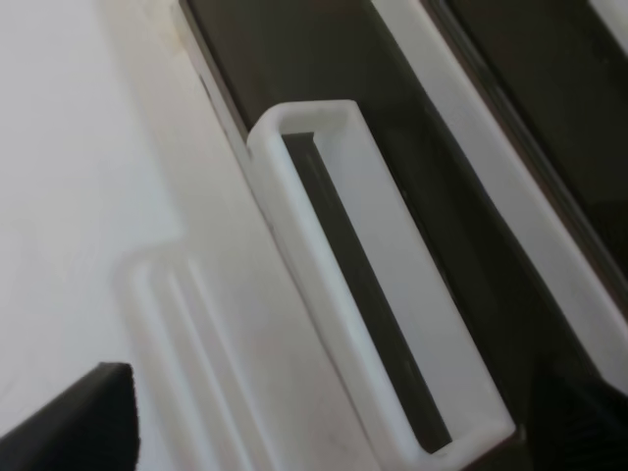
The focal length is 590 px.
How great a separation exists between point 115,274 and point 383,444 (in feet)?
0.310

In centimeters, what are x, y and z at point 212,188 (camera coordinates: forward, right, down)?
(20.4, -3.4, -1.8)

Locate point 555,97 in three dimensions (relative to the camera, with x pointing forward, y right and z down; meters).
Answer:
(0.120, 0.049, -0.029)

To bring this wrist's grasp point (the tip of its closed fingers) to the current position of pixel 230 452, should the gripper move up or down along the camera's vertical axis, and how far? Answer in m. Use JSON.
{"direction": "down", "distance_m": 0.028}

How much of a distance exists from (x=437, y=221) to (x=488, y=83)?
35 millimetres

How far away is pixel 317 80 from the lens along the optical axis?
173 millimetres

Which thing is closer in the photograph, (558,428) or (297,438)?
(558,428)

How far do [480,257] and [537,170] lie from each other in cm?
2.6

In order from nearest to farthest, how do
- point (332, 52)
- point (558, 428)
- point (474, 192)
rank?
point (558, 428)
point (474, 192)
point (332, 52)

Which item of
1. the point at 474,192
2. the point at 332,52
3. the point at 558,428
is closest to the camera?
the point at 558,428

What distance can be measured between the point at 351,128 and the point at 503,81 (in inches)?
1.69

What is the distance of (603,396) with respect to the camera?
9.6cm

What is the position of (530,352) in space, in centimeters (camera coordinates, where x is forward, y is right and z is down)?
(13.6, 5.0, 2.6)

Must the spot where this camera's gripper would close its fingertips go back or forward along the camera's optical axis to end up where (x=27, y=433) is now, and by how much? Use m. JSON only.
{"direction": "back", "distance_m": 0.030}

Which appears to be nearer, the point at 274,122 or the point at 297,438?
the point at 274,122

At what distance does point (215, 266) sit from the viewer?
191mm

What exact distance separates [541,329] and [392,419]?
0.129ft

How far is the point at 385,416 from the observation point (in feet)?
0.409

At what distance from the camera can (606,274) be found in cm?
11.5

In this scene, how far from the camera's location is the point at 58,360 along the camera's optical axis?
159 millimetres

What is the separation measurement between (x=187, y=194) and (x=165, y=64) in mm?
56

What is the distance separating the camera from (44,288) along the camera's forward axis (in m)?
0.166

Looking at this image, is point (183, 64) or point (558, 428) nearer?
point (558, 428)

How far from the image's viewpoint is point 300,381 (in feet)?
0.603

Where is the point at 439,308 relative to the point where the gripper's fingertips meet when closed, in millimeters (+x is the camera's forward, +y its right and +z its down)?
(29, 27, -13)

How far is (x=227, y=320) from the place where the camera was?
18.3 centimetres

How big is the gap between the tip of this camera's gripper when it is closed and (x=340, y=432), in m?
0.068
